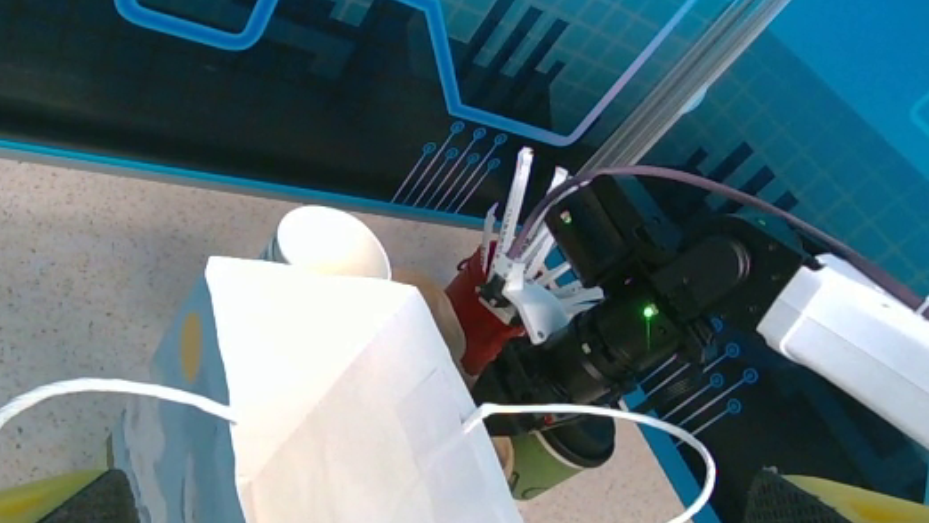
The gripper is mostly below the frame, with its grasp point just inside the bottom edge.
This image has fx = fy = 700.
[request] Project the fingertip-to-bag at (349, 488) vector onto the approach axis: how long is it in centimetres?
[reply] 21.0 centimetres.
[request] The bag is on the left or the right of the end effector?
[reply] Left.
